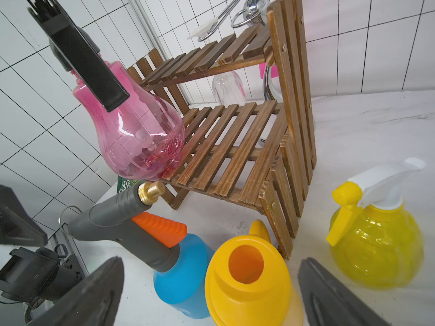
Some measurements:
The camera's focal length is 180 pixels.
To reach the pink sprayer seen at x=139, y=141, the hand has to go left.
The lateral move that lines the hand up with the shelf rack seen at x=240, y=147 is 4.3 centimeters right.
